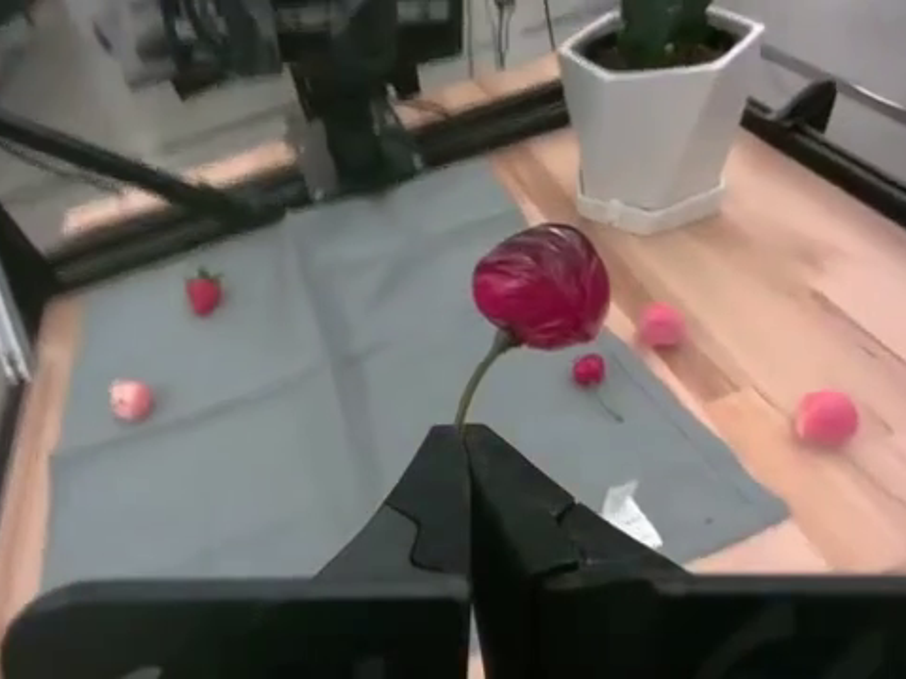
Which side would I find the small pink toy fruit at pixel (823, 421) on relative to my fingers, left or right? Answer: Right.
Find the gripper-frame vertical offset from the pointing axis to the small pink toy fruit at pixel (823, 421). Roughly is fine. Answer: Down: 4 inches.
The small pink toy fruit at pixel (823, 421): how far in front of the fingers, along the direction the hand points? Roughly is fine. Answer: 9 inches.
